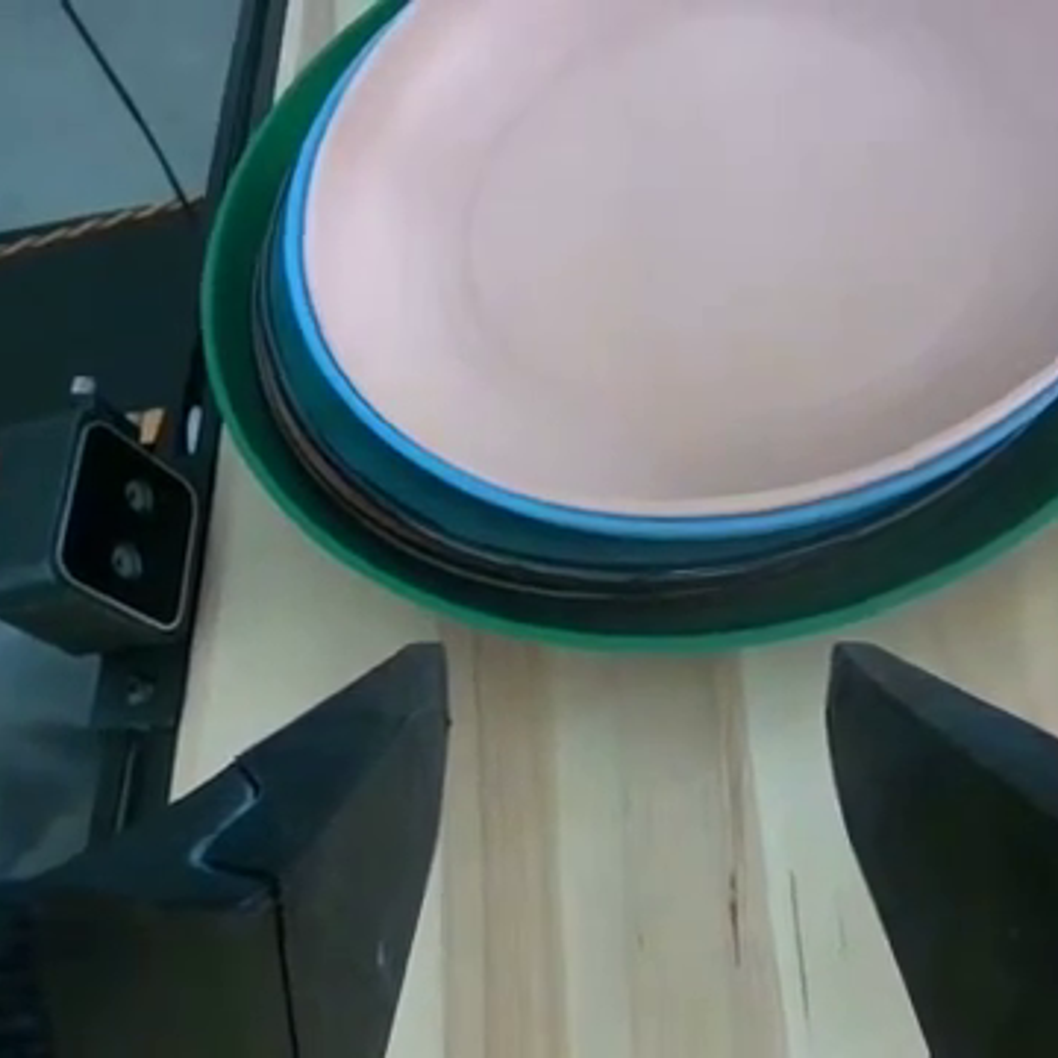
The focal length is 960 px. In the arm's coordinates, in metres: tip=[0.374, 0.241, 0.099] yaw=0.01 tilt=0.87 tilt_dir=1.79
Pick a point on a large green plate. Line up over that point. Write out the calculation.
Large green plate: pixel (1018, 495)
Going straight down, the gripper lands at: (752, 835)
Error right in the picture ≈ 0.058 m
Error up in the picture ≈ 0.053 m
Picture right, in the arm's axes = (cos(yaw), sin(yaw)) = (cos(0.01), sin(0.01)) = (1.000, 0.010)
Picture up, in the arm's axes = (-sin(yaw), cos(yaw)) = (-0.010, 1.000)
Move = error right × picture right + error up × picture up = 0.058 × (1.000, 0.010) + 0.053 × (-0.010, 1.000) = (0.057, 0.054) m
Goal = tip + move = (0.374, 0.241) + (0.057, 0.054) = (0.431, 0.295) m
Length of the move = √(0.057² + 0.054²) = 0.079 m
Lined up before the move (within 0.02 m)? 0.079 ≥ 0.02, so no
